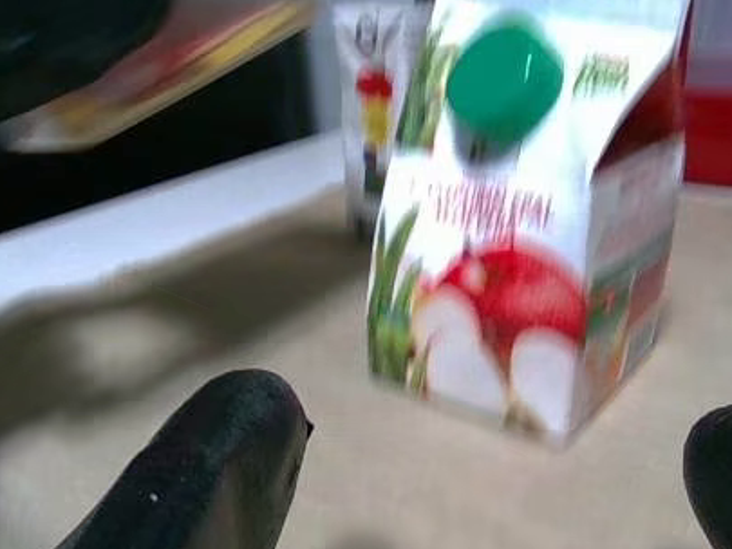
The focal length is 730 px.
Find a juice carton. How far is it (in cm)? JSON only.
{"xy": [521, 192], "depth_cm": 17.5}
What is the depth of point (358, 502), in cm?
17.4
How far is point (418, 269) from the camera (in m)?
0.20
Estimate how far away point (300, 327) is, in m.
0.26
